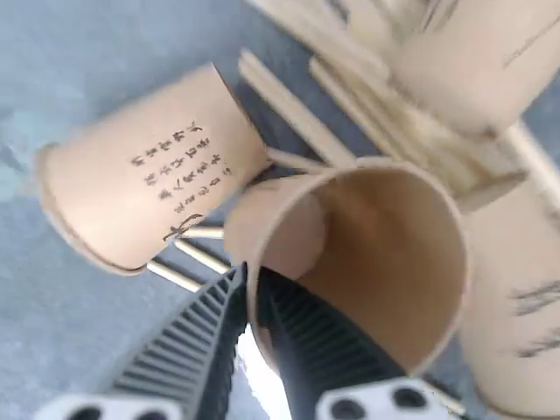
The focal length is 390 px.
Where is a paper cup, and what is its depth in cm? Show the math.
Pixel: (143, 175)
Edges: (58, 231), (241, 111)
Apparent span = √((241 − 58)² + (231 − 111)²) = 219 px
Physical span ≈ 8.8 cm
Distance = focal length × physical span ÷ apparent span = 390 × 8.8 ÷ 219 = 15.7 cm
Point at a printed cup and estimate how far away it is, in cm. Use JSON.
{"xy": [510, 328], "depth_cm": 15.7}
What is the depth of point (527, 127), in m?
0.20
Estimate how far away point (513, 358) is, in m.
0.16
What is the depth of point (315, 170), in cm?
21.3
